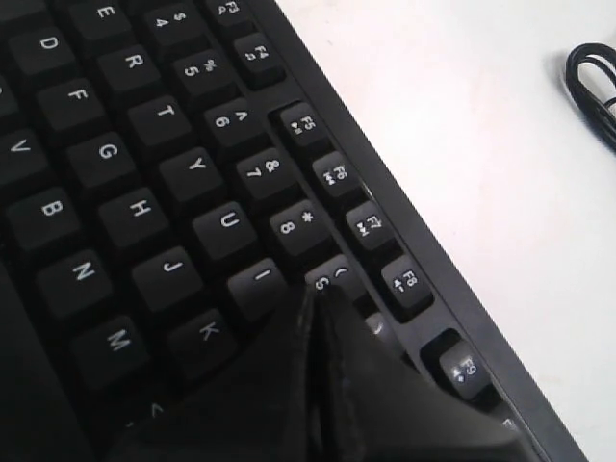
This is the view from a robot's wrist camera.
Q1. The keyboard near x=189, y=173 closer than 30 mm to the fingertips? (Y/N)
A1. N

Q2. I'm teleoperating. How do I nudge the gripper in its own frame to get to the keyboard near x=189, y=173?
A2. left 35 mm, up 37 mm, forward 29 mm

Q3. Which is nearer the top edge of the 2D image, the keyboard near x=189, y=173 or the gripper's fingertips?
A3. the keyboard near x=189, y=173

